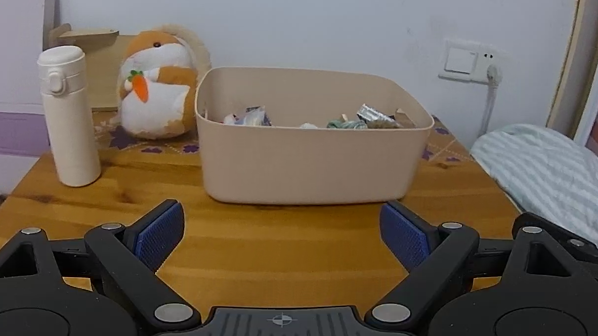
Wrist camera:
(1) Which side of the plush hamster, right or left in the camera view, faces away from the cream thermos bottle seen at x=67, y=115?
Solution: Right.
(2) Which horizontal direction in the camera image points from the cream thermos bottle seen at x=67, y=115 toward the plush hamster: left or right?
Solution: Right.
